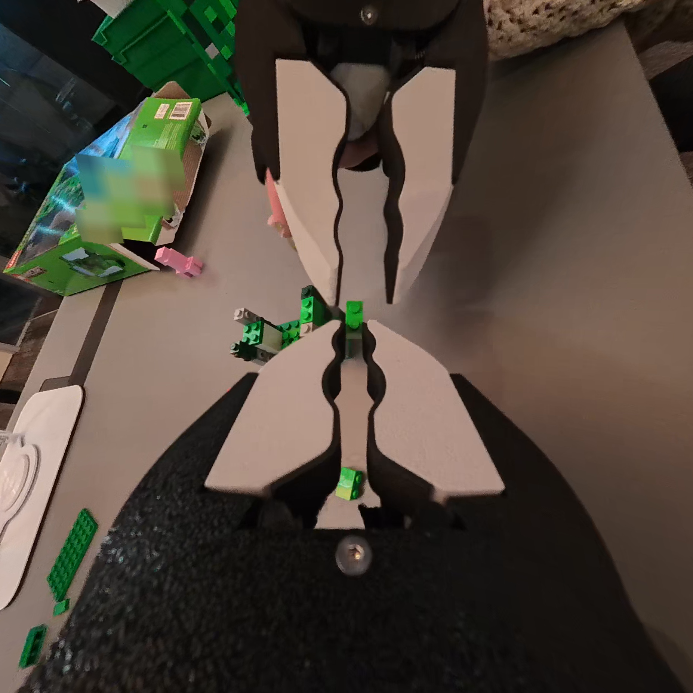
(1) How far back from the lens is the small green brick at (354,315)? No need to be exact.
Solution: 14 cm
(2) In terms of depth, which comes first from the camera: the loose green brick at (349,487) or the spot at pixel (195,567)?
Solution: the spot at pixel (195,567)
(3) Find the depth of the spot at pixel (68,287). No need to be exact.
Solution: 48 cm
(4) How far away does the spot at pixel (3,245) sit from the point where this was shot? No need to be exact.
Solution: 276 cm
